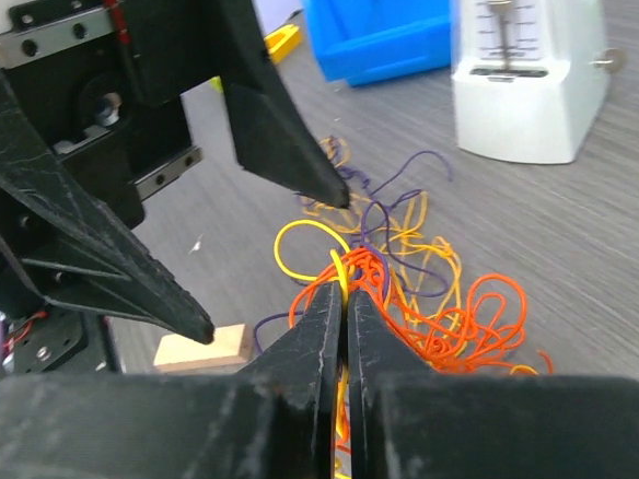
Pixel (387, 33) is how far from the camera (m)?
0.442 m
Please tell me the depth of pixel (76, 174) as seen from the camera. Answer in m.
0.199 m
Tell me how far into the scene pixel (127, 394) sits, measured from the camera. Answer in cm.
3.5 cm
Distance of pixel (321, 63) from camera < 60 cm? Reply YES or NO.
YES
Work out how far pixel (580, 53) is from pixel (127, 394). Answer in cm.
35.2 cm
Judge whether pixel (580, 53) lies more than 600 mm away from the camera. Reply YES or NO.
NO
